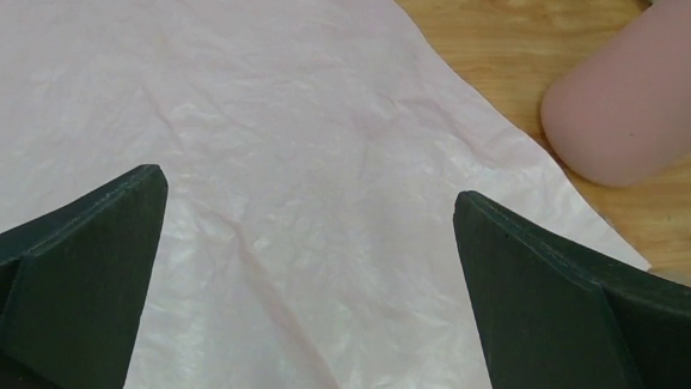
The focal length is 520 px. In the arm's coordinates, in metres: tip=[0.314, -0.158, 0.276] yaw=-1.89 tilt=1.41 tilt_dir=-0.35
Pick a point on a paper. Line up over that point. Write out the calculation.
Paper: at (194, 44)
Where the gripper would land: (240, 339)
Error right in the picture ≈ -0.064 m
Error up in the picture ≈ 0.251 m
Picture right, in the arm's axes = (cos(yaw), sin(yaw)) = (cos(-1.89), sin(-1.89)) = (-0.314, -0.949)
Picture up, in the arm's axes = (-sin(yaw), cos(yaw)) = (0.949, -0.314)
Move = error right · picture right + error up · picture up = -0.064 · (-0.314, -0.949) + 0.251 · (0.949, -0.314) = (0.258, -0.018) m
Target = tip + move = (0.314, -0.158) + (0.258, -0.018) = (0.572, -0.176) m
Distance to move = √(0.258² + (-0.018)²) = 0.259 m
Lined up already (within 0.02 m)? 0.259 ≥ 0.02, so no
